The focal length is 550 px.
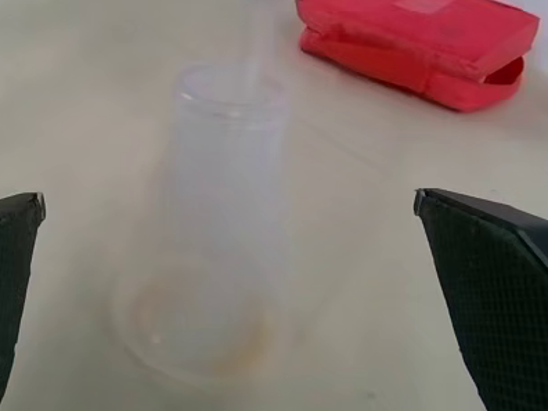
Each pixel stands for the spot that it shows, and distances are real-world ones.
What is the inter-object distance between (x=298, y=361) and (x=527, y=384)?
0.693 ft

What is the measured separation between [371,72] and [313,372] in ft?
1.366

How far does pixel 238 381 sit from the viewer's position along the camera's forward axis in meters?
0.265

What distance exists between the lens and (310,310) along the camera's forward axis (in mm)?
308

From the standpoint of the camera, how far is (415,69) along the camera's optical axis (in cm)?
58.5

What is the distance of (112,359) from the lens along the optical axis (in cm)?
25.7

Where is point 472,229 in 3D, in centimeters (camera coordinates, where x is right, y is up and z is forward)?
(3.0, -0.3, 8.8)

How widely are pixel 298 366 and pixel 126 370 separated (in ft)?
0.274

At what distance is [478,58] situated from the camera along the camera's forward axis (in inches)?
22.37

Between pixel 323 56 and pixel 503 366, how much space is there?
23.76 inches

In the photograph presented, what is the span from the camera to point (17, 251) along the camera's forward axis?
0.277 feet

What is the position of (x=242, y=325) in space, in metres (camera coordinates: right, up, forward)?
(-0.017, -0.063, 0.292)

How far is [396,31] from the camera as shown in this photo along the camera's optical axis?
59.3 cm

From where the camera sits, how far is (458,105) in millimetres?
589

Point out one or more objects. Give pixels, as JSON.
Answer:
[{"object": "bottle", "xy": [212, 249]}]
